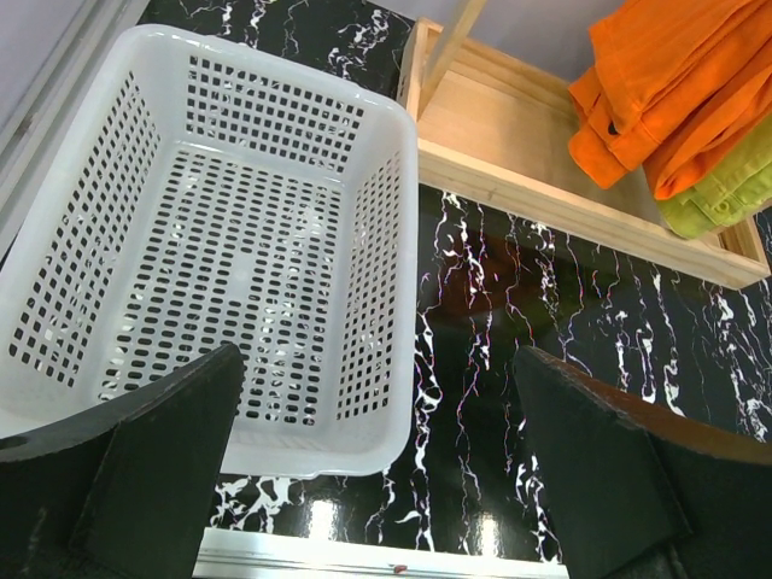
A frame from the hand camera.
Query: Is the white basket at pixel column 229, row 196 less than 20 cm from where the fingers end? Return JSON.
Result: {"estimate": false}
